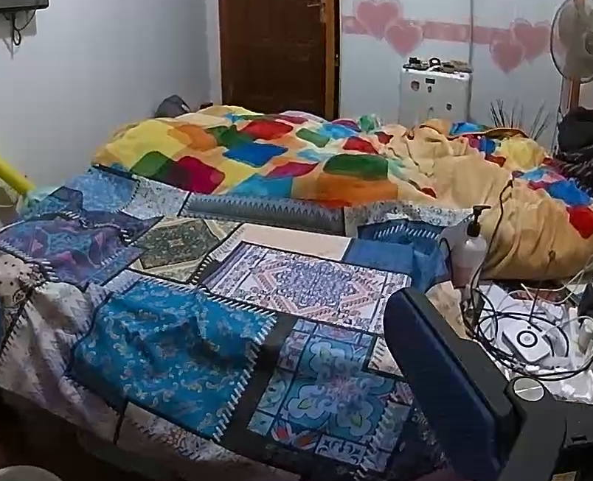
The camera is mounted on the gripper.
depth at the spot at pixel (x=34, y=165): 5.3ft
deeper object, the spot at pixel (x=310, y=124) vs the spot at pixel (x=148, y=20): the spot at pixel (x=148, y=20)
depth difference (the spot at pixel (x=414, y=32) farther than the spot at pixel (x=367, y=435)): 5.7ft
the spot at pixel (x=344, y=85) depth estimate: 8.2ft
estimated depth of the spot at pixel (x=214, y=27): 10.1ft
the spot at pixel (x=34, y=165) distance from the spot at pixel (x=310, y=124): 3.7ft
